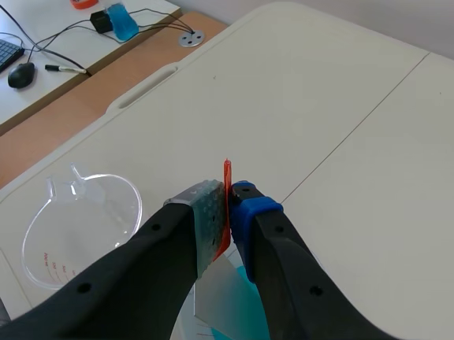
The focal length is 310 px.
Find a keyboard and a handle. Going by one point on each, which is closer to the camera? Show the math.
Keyboard: pixel (13, 55), depth ≈ 89.4 cm
Handle: pixel (123, 101), depth ≈ 43.8 cm
Depths: 43.8 < 89.4
Closer to the camera: handle
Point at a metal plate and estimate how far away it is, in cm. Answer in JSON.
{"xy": [187, 39], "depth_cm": 85.9}
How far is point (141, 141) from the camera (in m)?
0.38
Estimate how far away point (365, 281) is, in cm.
26.6
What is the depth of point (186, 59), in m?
0.46
